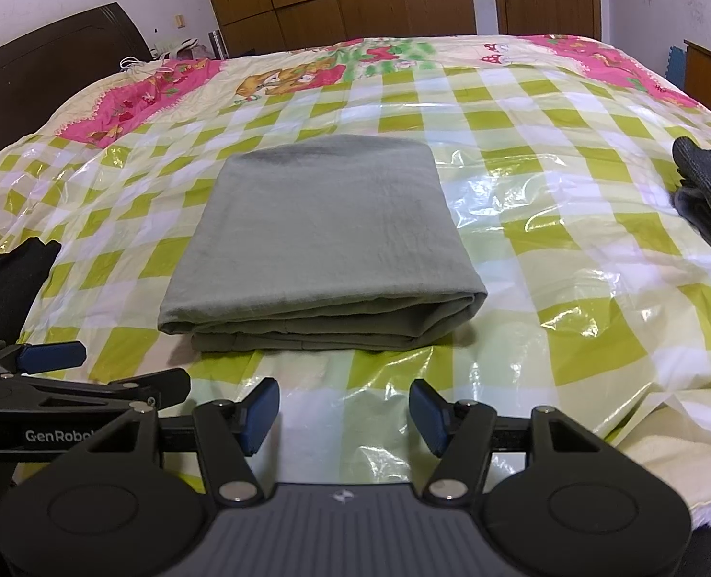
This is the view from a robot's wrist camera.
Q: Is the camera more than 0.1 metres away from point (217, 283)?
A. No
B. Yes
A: B
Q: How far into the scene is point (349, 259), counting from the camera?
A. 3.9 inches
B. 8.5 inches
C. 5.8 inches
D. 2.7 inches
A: B
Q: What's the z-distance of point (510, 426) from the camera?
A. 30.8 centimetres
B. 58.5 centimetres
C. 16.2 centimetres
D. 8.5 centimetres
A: D
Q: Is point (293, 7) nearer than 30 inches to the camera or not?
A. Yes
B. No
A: B
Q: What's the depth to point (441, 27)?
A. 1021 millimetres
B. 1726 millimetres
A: B
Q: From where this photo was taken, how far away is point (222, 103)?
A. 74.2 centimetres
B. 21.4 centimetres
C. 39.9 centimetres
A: A
